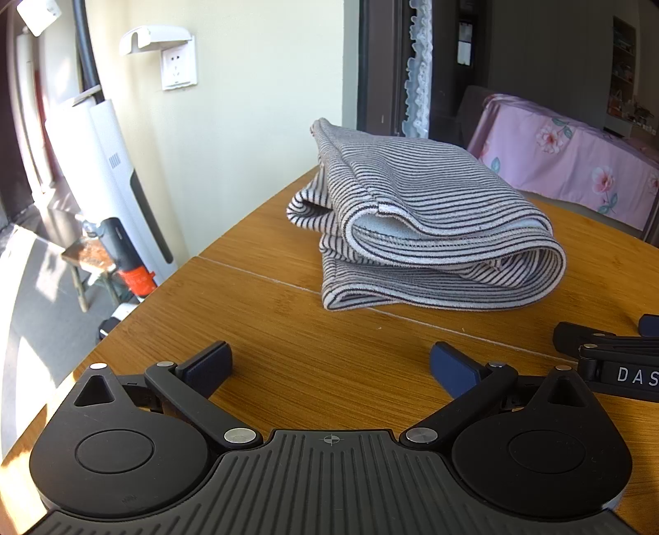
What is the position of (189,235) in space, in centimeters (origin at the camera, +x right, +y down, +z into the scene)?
(-37.0, -9.8, 74.5)

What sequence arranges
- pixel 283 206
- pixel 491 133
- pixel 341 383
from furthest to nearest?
1. pixel 491 133
2. pixel 283 206
3. pixel 341 383

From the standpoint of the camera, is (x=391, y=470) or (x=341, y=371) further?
(x=341, y=371)

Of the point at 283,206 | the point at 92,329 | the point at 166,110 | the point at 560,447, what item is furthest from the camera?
the point at 92,329

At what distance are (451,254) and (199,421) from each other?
0.15m

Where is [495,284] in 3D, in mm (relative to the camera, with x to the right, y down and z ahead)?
(107, 7, 180)

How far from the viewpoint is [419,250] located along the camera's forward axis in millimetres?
162

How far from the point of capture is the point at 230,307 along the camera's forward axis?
0.18 m

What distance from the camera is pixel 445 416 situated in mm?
67

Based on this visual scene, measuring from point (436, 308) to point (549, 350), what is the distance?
0.270ft

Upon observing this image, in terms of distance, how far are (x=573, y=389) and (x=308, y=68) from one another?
1.706 feet

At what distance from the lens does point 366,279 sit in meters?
0.17

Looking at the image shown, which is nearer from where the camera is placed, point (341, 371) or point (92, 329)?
point (341, 371)

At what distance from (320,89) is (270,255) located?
0.35 m

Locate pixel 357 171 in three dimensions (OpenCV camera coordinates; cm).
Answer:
(1.5, -5.7, 16.7)

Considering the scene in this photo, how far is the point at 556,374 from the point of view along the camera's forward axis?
7.4 centimetres

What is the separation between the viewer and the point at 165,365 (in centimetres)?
9.3

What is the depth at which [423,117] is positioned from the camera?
70.3 cm

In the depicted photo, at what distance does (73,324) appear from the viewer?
79.9 centimetres

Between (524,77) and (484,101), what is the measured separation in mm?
2069

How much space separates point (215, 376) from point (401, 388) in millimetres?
88

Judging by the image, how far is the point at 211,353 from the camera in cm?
12.1

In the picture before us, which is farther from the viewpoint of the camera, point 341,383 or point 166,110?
point 166,110
